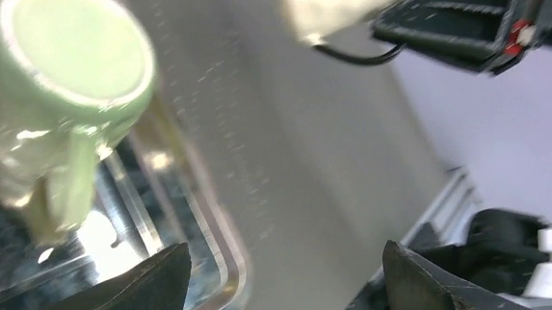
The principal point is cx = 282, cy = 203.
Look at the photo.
Estimate the mug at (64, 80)'s position minus the fingertip point, component-wise along the camera axes x right, y down, z forward, in inches.
(-4.1, -3.1, 1.1)
